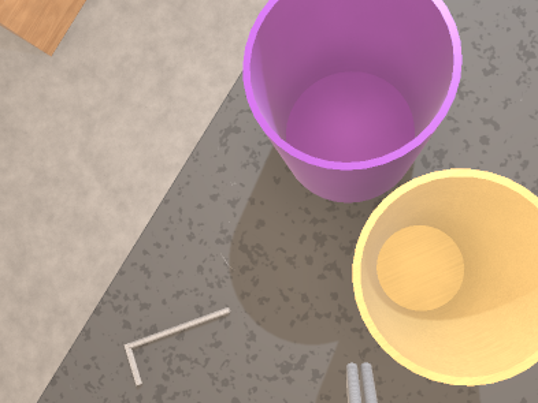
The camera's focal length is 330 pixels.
The lateral correction needed for the hex key at x=164, y=334 is to the left.
Along where the gripper points, the separation between its tips and the hex key at x=164, y=334 is 0.074 meters.
Looking down the gripper's axis, the fingertips are behind the mug at x=352, y=73 by 0.146 meters.
Relative to the gripper, the cup at x=464, y=276 is on the right.
Measured sideways from the fingers, the position of the surface at x=326, y=316 is 0.010 meters left.
